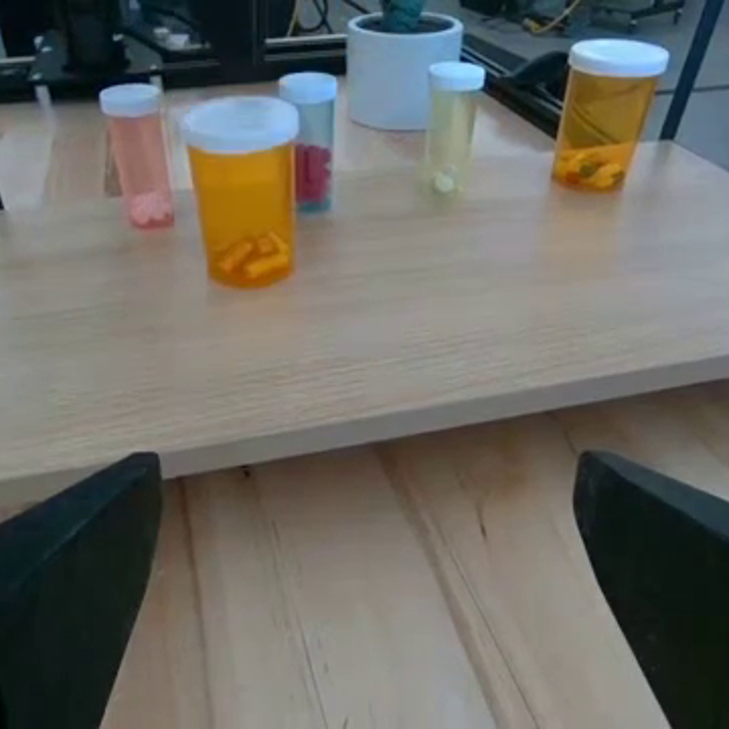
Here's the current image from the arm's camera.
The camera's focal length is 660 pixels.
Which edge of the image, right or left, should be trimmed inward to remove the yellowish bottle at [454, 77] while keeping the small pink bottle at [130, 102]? Right
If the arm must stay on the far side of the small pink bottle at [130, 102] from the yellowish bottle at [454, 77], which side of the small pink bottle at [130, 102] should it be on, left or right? Left
